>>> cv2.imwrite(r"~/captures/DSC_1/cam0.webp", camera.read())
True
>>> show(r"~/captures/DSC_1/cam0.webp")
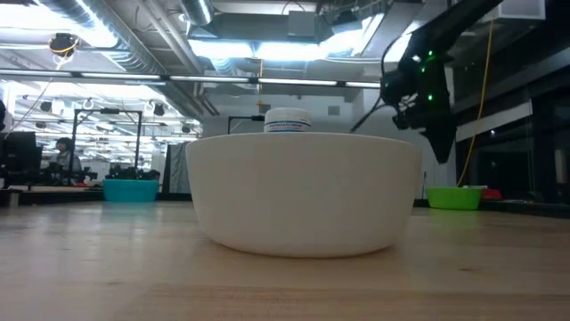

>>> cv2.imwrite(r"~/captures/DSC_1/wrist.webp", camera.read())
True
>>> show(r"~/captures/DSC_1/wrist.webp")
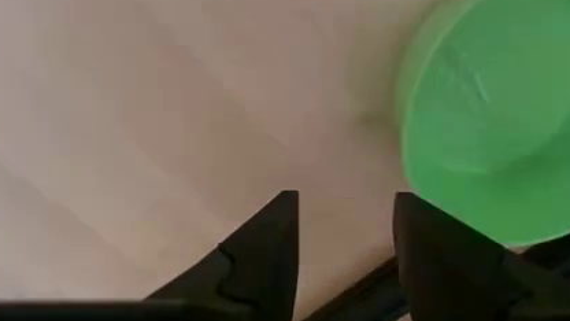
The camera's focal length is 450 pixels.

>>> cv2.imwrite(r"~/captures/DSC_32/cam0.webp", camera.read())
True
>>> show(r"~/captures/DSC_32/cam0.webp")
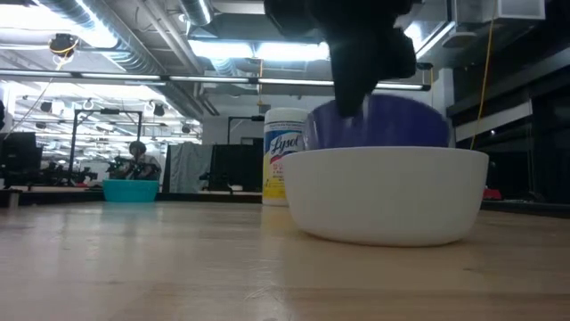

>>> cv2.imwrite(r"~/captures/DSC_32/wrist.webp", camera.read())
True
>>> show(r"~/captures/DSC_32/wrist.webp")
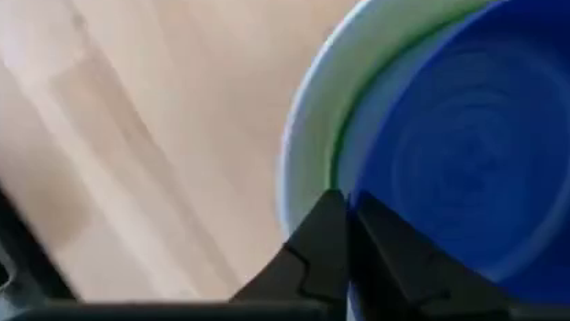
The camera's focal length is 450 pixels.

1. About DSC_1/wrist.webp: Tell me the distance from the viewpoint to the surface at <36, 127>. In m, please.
0.185 metres, roughly.
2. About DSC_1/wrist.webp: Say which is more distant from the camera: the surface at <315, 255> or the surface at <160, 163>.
The surface at <315, 255> is the farther one.
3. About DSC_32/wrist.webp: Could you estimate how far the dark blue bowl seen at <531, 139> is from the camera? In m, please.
I'd estimate 0.153 metres.
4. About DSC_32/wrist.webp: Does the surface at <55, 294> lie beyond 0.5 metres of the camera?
no
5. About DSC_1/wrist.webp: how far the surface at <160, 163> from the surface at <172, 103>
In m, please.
It comes to 0.029 metres.
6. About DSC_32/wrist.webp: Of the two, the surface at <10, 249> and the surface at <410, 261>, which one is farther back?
Farther: the surface at <10, 249>
